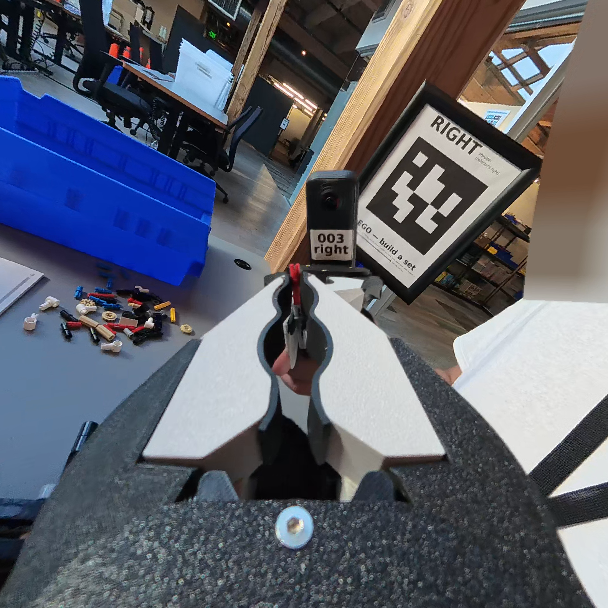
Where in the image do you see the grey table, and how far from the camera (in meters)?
[51, 390], 0.223 meters

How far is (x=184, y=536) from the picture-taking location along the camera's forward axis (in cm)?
4.7

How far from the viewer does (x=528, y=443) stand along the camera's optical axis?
0.240 meters

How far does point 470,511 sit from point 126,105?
3.384 meters

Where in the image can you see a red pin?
(293,275)

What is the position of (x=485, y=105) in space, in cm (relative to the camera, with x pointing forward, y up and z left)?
(232.1, 144.8, -133.0)

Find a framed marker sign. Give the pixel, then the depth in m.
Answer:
(438, 195), 0.569 m

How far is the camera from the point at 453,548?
47 millimetres

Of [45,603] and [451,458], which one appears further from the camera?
[451,458]

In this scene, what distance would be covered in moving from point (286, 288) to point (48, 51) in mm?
6211

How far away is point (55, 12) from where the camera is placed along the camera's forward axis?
143.24 inches

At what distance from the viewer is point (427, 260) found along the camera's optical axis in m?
0.599

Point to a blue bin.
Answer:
(71, 191)

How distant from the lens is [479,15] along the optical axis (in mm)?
632

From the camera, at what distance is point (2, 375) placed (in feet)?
0.704

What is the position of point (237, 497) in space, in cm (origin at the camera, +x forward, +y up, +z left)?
(5.6, -3.6, 1.2)

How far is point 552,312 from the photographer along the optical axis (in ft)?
0.819

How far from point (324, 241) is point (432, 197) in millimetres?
385

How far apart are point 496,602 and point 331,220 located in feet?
0.850
